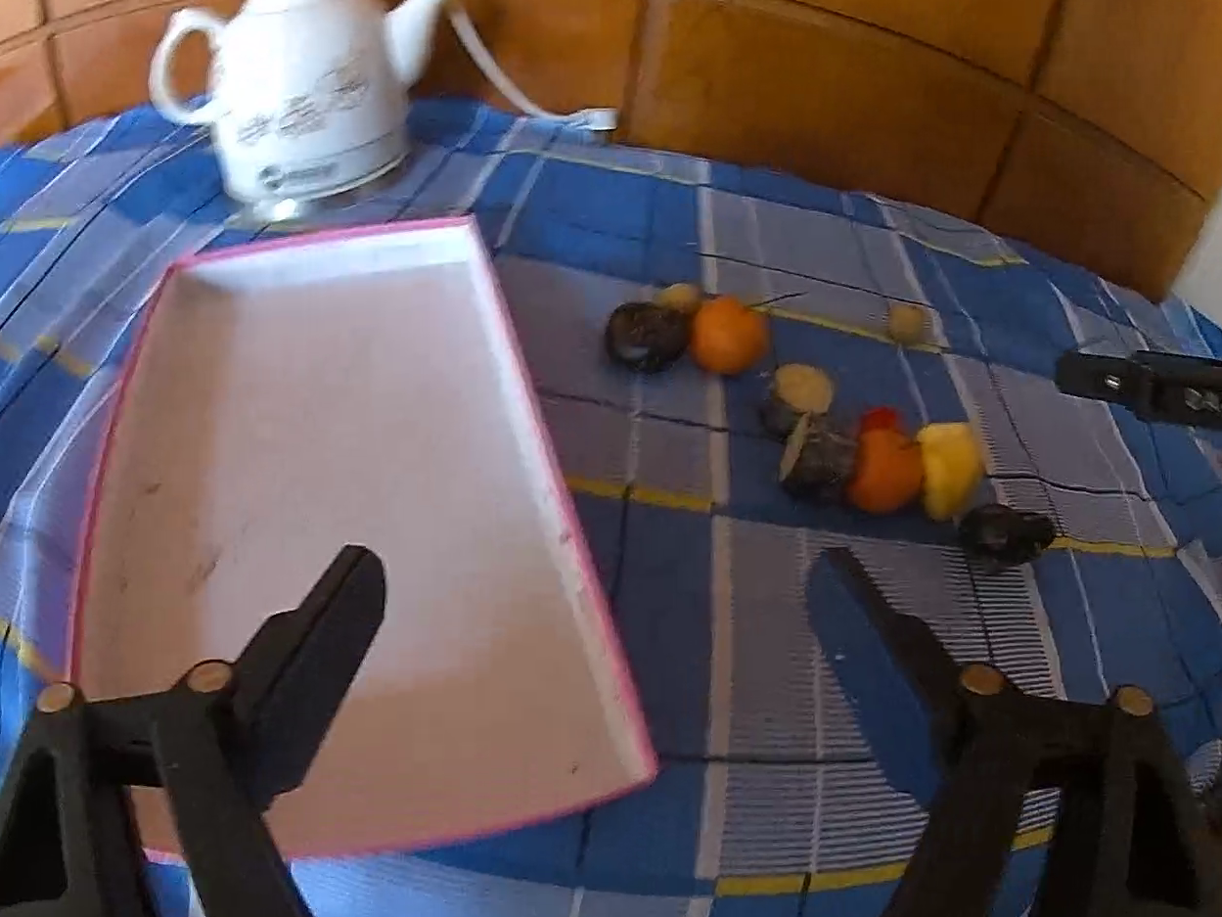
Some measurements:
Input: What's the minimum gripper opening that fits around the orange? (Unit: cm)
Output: 4.2 centimetres
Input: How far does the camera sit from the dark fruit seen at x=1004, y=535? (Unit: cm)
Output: 22.4 centimetres
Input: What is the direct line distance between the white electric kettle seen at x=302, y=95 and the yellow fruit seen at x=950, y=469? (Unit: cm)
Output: 42.8 centimetres
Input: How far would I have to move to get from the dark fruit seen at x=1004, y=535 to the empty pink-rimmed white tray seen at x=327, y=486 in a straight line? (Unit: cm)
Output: 30.0 centimetres
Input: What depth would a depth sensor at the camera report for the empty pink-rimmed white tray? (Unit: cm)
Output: 23.0 centimetres
